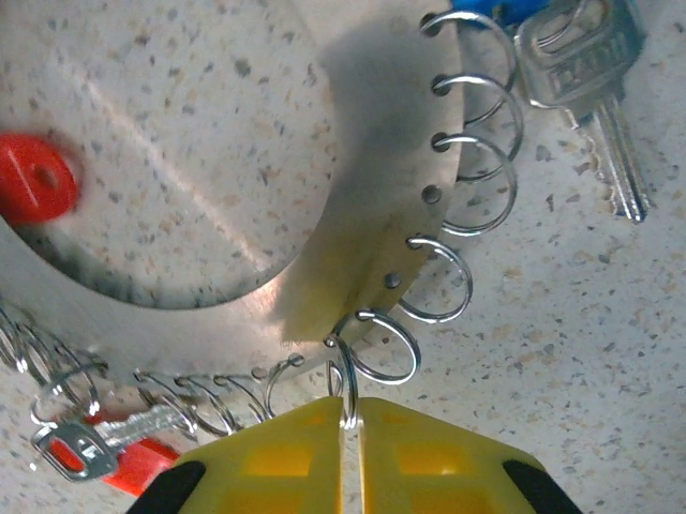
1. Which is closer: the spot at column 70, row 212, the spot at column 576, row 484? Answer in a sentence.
The spot at column 70, row 212 is nearer the lens.
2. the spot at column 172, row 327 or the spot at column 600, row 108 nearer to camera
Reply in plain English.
The spot at column 600, row 108, by the look of it.
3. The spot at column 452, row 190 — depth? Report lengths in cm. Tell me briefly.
Looks like 10.0 centimetres.
